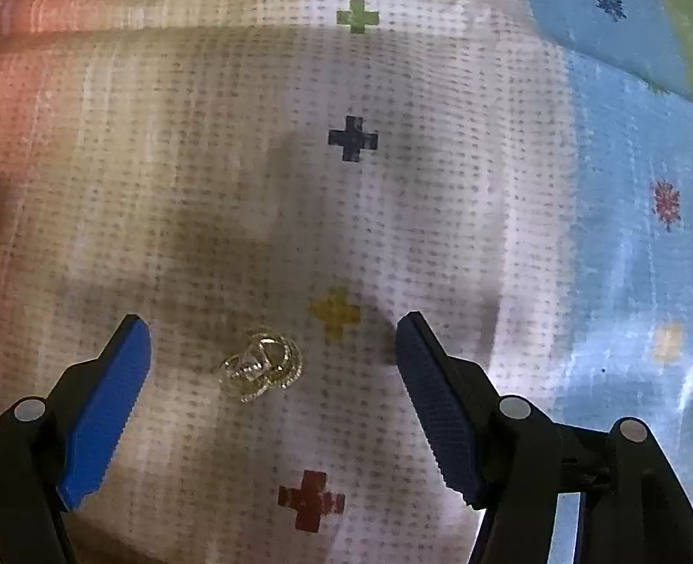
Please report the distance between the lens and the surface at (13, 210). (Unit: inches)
4.9 inches.
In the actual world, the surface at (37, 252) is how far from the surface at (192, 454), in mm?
86 millimetres.
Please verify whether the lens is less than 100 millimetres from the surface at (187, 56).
No.
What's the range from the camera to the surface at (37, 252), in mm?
123 millimetres.
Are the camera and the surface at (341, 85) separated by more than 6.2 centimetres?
Yes.
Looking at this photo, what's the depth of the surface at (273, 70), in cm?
13.8 centimetres.
